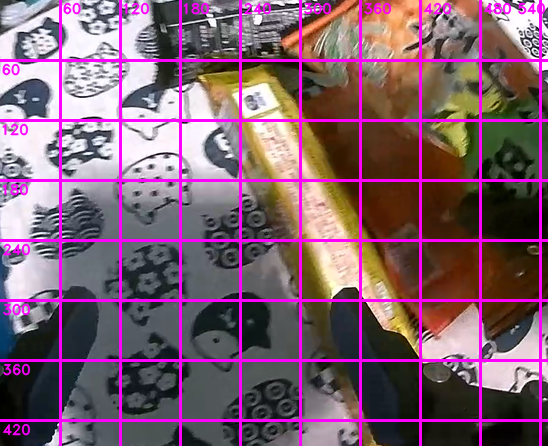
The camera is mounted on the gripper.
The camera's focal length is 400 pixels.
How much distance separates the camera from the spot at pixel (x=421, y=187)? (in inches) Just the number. 7.5
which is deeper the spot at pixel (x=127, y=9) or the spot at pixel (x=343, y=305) spot at pixel (x=127, y=9)
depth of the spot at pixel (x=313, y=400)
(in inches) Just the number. 7.1
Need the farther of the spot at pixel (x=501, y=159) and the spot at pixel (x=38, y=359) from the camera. spot at pixel (x=501, y=159)
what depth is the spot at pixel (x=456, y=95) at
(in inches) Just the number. 4.7
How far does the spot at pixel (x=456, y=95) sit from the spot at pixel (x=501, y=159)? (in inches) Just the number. 1.0
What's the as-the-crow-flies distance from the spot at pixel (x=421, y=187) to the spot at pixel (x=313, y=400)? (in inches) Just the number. 4.6
